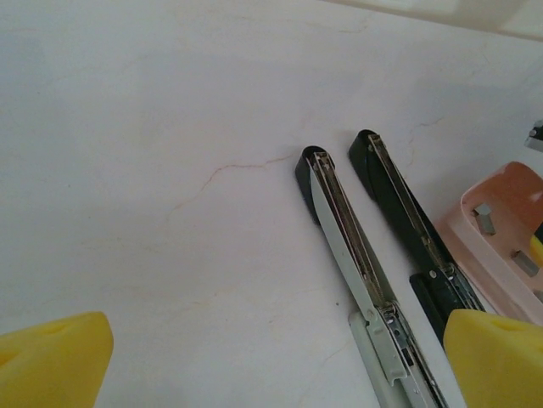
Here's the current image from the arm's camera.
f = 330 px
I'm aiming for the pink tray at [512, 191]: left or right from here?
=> Right
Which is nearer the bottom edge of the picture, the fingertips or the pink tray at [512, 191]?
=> The fingertips
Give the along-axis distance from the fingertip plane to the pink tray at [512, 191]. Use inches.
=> 9.8 inches
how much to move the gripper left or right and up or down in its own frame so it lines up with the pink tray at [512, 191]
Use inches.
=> 9.8 inches right, 2.6 inches down
